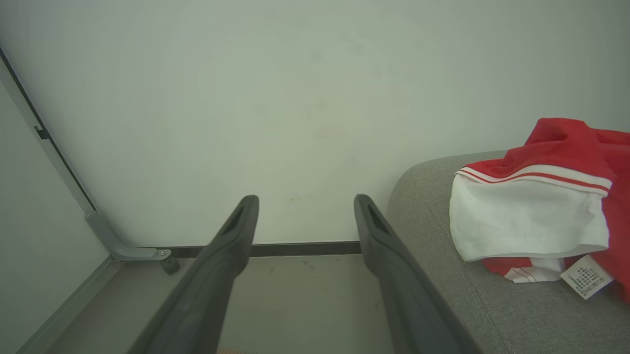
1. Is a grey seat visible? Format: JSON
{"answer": true}
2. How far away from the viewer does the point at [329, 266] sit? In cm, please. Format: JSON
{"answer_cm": 70.8}
